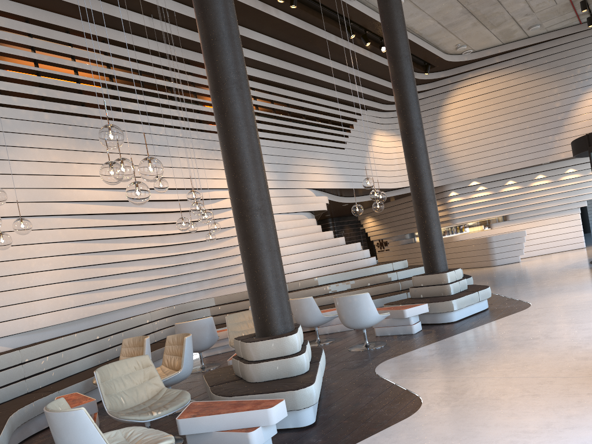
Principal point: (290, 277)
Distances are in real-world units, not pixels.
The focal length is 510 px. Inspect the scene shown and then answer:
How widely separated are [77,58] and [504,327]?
7.15m

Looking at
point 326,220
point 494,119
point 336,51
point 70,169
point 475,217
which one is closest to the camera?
point 70,169

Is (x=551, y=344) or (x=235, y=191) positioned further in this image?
(x=551, y=344)

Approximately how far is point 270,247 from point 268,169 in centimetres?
635

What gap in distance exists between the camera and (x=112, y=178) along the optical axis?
142 inches

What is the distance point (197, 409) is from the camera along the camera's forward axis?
3.96 meters

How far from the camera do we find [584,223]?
23.0 m

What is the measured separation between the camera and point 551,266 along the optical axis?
40.6 ft

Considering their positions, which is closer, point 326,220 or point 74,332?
point 74,332

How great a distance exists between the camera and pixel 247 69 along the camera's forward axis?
10.4 meters

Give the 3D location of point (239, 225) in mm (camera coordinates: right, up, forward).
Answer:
(-463, 472, 4681)

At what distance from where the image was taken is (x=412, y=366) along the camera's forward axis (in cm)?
544

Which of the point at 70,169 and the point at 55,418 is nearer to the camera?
the point at 55,418

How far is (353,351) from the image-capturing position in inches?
268

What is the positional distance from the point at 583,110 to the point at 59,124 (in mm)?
13437

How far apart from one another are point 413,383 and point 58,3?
6.83 meters

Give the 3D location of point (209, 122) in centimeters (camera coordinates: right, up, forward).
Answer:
(-151, 290, 957)

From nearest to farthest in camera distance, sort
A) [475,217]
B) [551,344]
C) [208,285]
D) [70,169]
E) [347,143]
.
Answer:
[551,344], [70,169], [208,285], [347,143], [475,217]

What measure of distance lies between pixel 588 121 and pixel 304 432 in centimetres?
1392

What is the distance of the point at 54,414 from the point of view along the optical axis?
2.97 m

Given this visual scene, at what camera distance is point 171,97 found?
889cm

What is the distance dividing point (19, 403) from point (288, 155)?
25.3 feet

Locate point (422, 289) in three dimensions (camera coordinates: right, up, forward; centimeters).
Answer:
(214, -21, 821)
